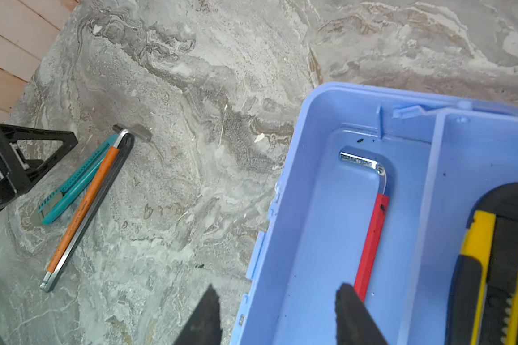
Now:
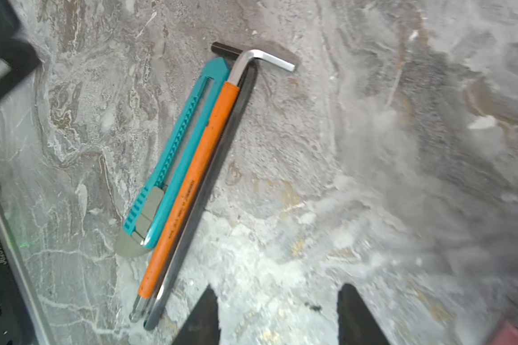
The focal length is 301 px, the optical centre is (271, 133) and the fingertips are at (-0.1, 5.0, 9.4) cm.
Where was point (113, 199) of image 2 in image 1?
[73, 261]
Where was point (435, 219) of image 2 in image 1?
[248, 190]
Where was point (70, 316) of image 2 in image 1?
out of view
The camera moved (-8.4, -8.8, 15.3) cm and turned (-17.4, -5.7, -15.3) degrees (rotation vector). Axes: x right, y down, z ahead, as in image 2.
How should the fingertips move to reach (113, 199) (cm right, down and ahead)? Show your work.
Same point in image 1: (73, 261)
Lens distortion: small, but non-square pixels can throw off triangulation
Estimated depth ≈ 25.6 cm
Right of the camera ≈ -13.4 cm
Down from the camera ≈ 5.3 cm
From the fingertips = (right, down, depth) − fingertips = (-13.4, 5.3, 25.6) − (-0.1, 5.0, 9.4) = (-13.3, 0.3, 16.2) cm
Is that point where the fingertips would close? no
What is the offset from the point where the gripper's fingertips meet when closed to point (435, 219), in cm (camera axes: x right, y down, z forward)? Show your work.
Same point in image 1: (248, 190)
Lens distortion: small
Corrected for the turn = (248, 190) rotated by (17.4, 5.7, 15.3) degrees = (276, 95)
Disparity in x = 276 − 435 = -159 px
Pixels from centre = 276 − 271 = 5 px
Depth = (focal length × move right − pixels from centre × move ahead) / disparity = (301 × (-8.4) − 5 × 15.3) / (-159) = (-2528.4 − 76.5) / (-159) = -2604.9 / (-159) = 16.4 cm
Right of the camera ≈ 9.0 cm
Down from the camera ≈ 4.4 cm
From the fingertips = (right, down, depth) − fingertips = (9.0, 4.4, 16.4) − (-0.1, 5.0, 9.4) = (9.1, -0.6, 7.0) cm
Is that point where the fingertips would close? no
